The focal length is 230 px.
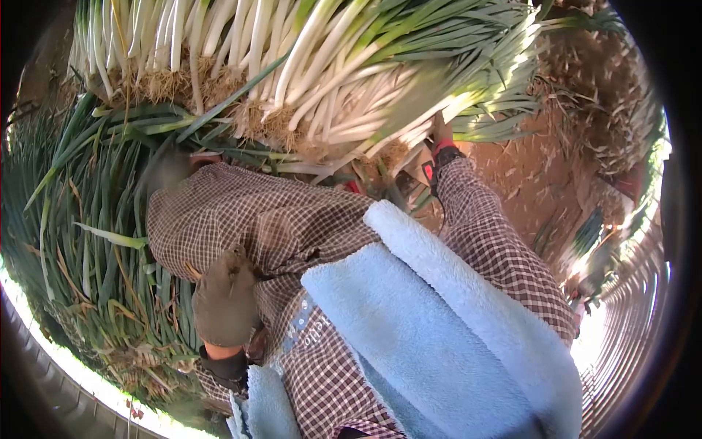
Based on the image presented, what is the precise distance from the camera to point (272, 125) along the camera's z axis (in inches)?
16.23

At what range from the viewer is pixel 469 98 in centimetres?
50.5

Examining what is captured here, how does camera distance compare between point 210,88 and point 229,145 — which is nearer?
point 210,88

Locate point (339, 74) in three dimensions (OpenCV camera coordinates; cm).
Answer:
(0.5, -25.1, 35.7)

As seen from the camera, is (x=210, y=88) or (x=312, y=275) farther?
(x=210, y=88)

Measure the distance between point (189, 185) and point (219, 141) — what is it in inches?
9.15

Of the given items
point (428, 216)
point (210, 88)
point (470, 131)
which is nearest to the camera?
point (210, 88)

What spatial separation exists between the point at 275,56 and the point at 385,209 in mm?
346

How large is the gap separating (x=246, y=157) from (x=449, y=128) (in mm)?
609

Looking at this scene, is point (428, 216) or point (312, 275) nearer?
point (312, 275)

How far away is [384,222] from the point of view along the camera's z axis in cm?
15.7

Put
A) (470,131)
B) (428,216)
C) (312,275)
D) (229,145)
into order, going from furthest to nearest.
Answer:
(428,216) → (470,131) → (229,145) → (312,275)

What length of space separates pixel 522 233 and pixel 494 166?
2.051ft

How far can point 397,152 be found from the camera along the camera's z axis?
558 mm

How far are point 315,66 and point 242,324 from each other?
394 millimetres

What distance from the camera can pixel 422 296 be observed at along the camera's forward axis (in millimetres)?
124

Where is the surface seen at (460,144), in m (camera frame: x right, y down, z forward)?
(0.467, -0.250, 0.725)

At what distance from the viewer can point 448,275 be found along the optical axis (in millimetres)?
107

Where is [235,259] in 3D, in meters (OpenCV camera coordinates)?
(-0.120, 0.058, 0.243)

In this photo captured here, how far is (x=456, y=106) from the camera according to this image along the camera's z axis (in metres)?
0.510

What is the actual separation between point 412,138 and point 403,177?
221mm

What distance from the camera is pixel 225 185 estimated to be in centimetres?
45.7

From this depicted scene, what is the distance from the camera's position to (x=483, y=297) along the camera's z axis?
90 millimetres
